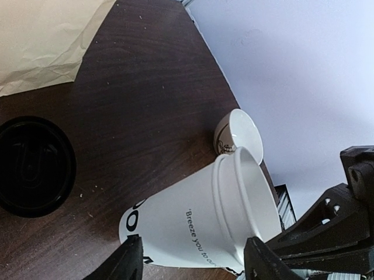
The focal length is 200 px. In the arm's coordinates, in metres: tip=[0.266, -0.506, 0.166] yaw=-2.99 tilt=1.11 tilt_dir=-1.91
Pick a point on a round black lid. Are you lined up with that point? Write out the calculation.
Round black lid: pixel (32, 166)
Going straight down, the gripper lands at: (101, 237)
Offset right in the image ≈ -0.092 m
Offset up in the image ≈ 0.052 m
Image right, in the arm's axes = (cos(yaw), sin(yaw)) = (cos(-2.99), sin(-2.99)) = (-0.989, -0.151)
Image up, in the arm's axes = (-sin(yaw), cos(yaw)) = (0.151, -0.989)
Move = offset right × image right + offset up × image up = -0.092 × (-0.989, -0.151) + 0.052 × (0.151, -0.989) = (0.099, -0.038) m
Target = tip + move = (0.266, -0.506) + (0.099, -0.038) = (0.365, -0.544) m
Distance to move = √(0.099² + (-0.038)²) = 0.106 m
Lined up (within 0.02 m)? 0.106 ≥ 0.02, so no
